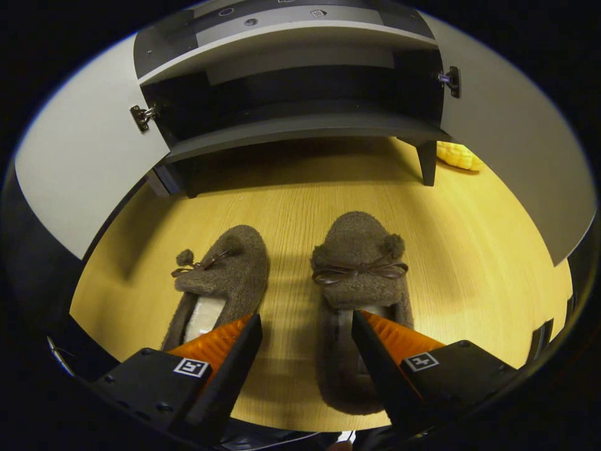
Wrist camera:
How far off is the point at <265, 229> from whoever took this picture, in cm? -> 29.1 centimetres.
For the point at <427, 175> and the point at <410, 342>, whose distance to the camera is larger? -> It would be the point at <427, 175>.
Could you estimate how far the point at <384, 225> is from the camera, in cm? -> 26.4 centimetres, roughly.
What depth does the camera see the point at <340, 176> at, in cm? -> 35.3 centimetres.
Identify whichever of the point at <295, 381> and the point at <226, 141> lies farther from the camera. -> I'd go with the point at <226, 141>.
